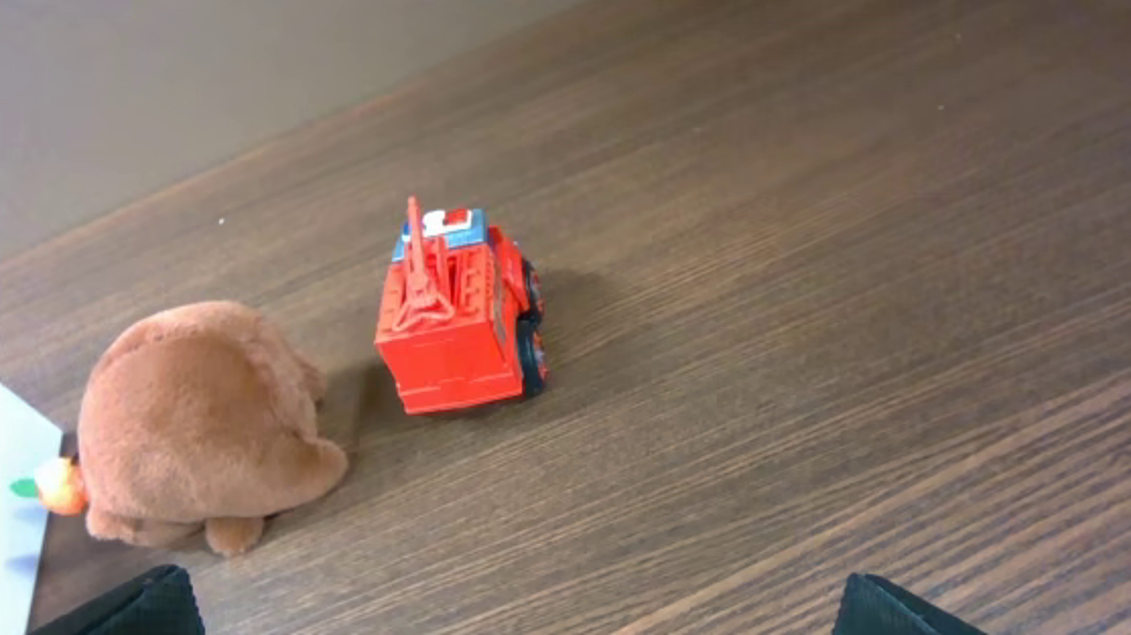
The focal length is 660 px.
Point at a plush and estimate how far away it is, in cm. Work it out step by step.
Pixel: (208, 455)
Edge pixels: (201, 527), (226, 303)
Size in pixels = sqrt((226 - 201)**2 + (527 - 303)**2) = 225 px
Actual size ~ 9.0 cm
Depth = focal length * actual size / size in pixels = 660 * 9.0 / 225 = 26.4 cm
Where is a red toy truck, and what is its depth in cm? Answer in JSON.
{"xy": [461, 313], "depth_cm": 24.4}
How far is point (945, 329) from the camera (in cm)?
26.5
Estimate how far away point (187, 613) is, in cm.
9.2
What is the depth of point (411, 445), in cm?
29.9
